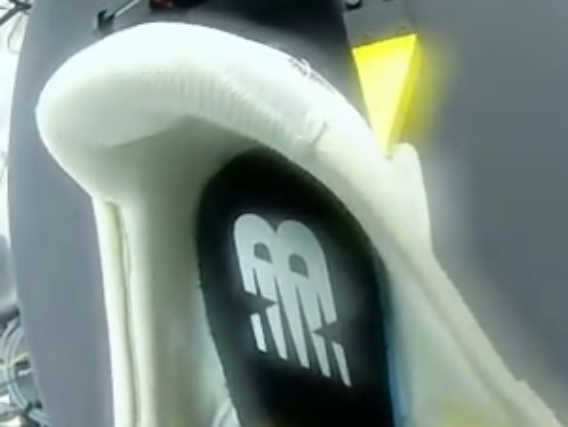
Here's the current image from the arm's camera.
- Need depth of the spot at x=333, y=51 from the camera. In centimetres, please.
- 16.4 cm
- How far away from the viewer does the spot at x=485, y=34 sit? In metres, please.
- 0.153 m
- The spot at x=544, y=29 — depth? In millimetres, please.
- 146 mm
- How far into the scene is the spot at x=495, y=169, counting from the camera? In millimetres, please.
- 144 mm
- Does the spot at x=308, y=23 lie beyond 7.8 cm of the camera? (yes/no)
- yes
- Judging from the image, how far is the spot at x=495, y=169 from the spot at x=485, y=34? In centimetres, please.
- 6.6 cm
